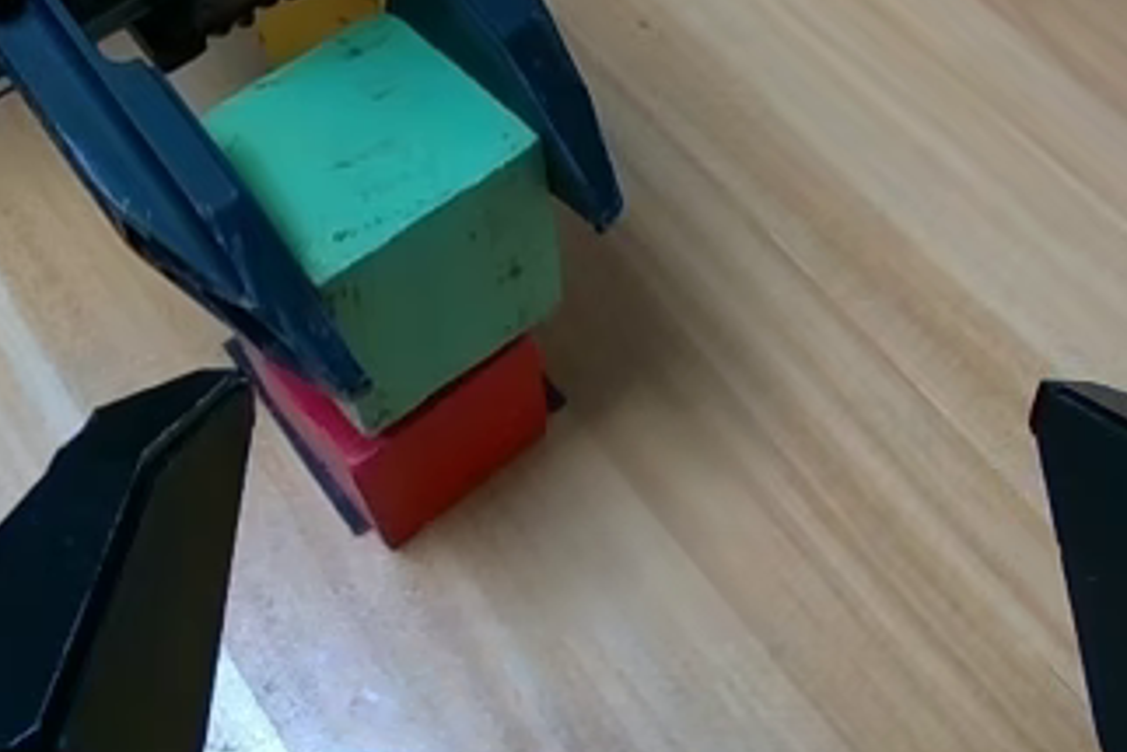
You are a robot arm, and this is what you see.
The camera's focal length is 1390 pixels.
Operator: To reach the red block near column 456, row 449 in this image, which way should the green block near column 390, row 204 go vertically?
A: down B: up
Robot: A
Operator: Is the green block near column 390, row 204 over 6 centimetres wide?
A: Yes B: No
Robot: B
